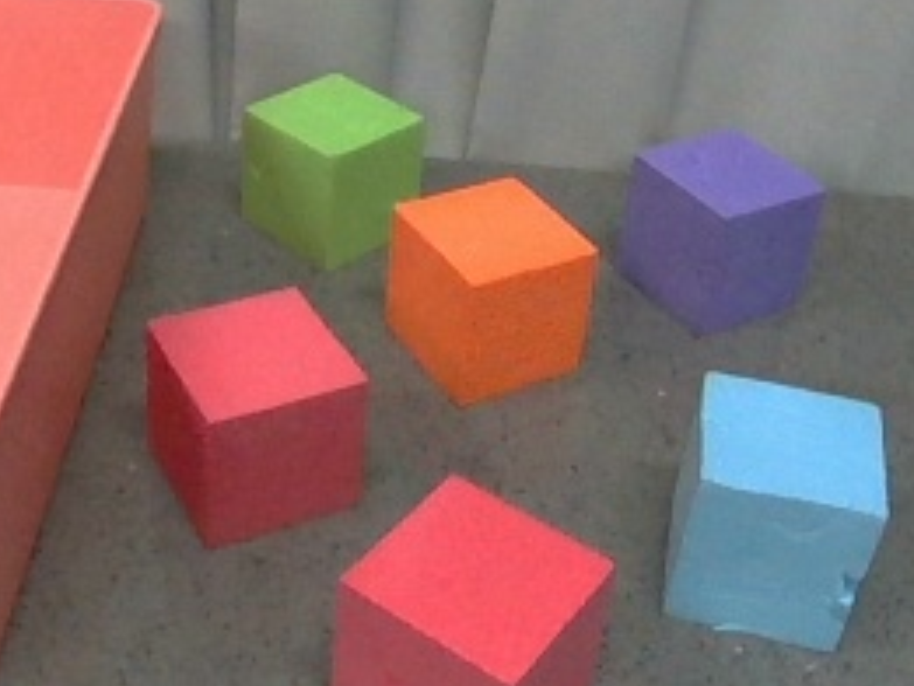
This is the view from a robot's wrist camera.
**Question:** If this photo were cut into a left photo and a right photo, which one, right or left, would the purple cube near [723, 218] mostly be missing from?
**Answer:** left

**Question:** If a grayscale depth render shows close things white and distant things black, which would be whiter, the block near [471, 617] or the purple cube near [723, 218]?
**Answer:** the block

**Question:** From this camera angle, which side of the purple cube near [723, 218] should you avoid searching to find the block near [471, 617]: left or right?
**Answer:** right

